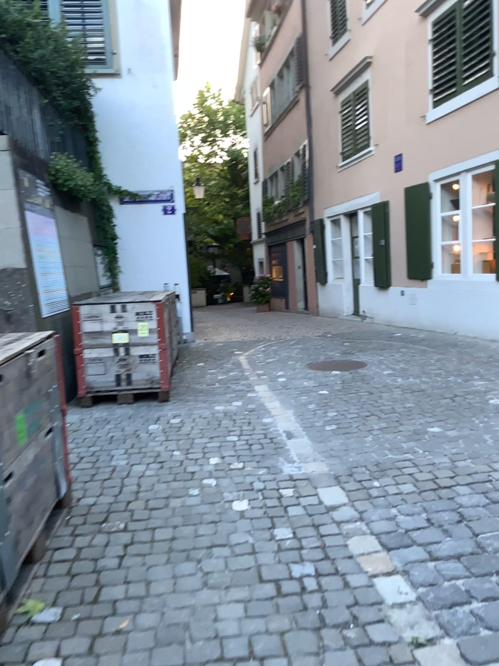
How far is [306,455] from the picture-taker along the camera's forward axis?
359 cm

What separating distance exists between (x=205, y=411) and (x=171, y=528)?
204cm

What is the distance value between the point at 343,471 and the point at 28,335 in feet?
6.33

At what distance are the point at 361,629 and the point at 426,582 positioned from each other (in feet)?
1.24

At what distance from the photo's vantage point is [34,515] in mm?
2453

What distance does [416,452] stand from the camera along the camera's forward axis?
3.46 metres

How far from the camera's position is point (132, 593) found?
2.18 metres

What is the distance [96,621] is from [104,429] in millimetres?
2382

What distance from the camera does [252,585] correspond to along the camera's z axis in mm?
2191

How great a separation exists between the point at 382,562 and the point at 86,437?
255 cm

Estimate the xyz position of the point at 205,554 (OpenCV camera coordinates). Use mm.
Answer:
(-191, 1010, 2436)

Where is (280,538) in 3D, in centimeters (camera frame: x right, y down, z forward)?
(15, 98, 253)

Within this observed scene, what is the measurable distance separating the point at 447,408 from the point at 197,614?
288 cm

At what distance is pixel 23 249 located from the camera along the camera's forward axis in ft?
15.2

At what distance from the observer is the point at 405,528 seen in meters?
2.56

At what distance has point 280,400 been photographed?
16.3 ft

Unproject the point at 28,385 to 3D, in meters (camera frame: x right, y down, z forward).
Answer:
(-0.96, 0.26, 2.42)

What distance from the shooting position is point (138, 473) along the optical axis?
11.1 ft
